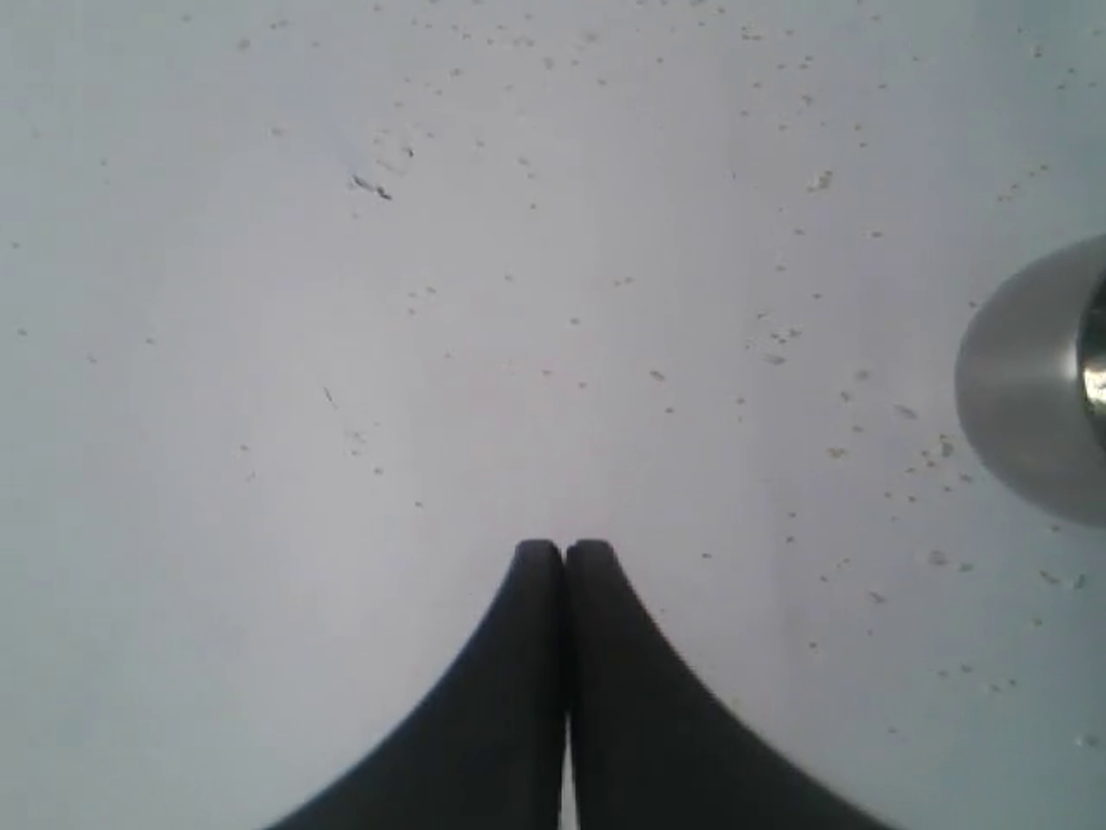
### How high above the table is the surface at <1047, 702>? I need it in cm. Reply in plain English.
Its height is 0.0 cm.

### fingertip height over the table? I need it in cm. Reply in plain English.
I'd estimate 13.9 cm.

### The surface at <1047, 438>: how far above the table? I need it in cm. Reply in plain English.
It's 5.8 cm up.

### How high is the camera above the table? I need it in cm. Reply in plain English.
It's 26.2 cm up.

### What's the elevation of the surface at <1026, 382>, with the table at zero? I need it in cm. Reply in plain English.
It's 5.5 cm up.

